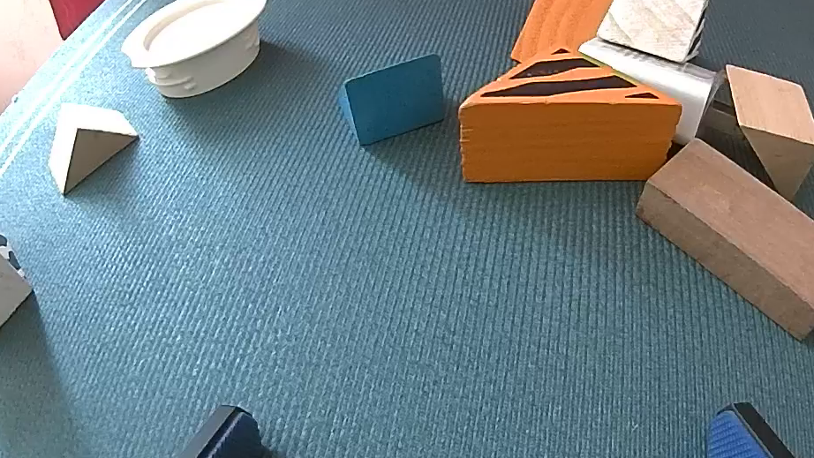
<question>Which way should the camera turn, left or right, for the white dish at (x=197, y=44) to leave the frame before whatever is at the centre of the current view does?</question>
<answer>right</answer>
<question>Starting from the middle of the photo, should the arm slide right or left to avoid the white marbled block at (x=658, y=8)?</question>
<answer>left</answer>
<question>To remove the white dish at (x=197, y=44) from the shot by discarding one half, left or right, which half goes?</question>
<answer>left</answer>
